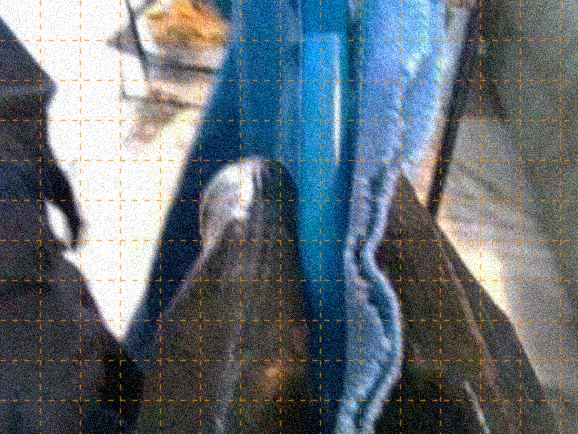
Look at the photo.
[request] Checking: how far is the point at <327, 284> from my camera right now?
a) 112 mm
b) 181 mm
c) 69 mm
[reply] c)
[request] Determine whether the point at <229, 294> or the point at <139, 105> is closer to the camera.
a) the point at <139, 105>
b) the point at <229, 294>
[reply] b)
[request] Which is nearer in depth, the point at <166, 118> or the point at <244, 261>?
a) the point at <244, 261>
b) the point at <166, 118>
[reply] a)
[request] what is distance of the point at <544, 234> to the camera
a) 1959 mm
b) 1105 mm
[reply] b)
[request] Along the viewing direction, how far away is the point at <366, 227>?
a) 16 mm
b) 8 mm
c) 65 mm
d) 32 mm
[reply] c)
